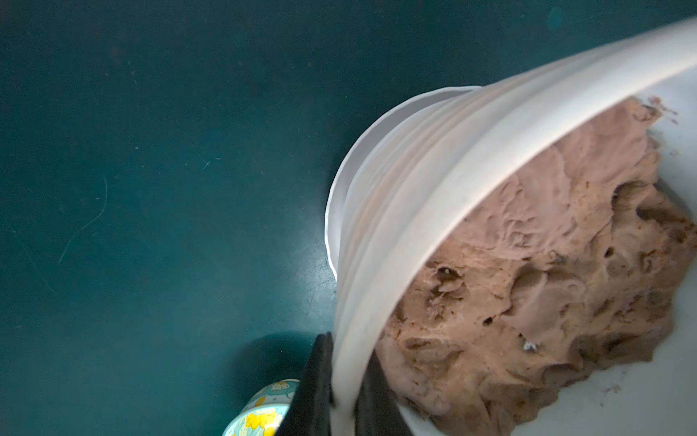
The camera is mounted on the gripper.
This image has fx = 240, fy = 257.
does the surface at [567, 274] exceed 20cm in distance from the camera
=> No
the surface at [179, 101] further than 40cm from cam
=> No
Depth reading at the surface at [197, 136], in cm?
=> Approx. 21.0cm
